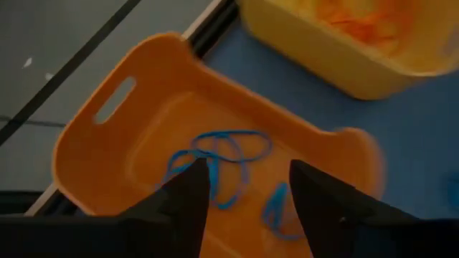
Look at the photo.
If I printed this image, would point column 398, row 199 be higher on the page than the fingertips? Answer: no
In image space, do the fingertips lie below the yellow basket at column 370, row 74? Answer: yes
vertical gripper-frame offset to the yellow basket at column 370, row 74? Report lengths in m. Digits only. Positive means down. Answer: -0.034
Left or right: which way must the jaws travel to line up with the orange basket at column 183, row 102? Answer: left
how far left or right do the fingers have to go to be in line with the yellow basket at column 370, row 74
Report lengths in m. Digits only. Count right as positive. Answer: 0.106
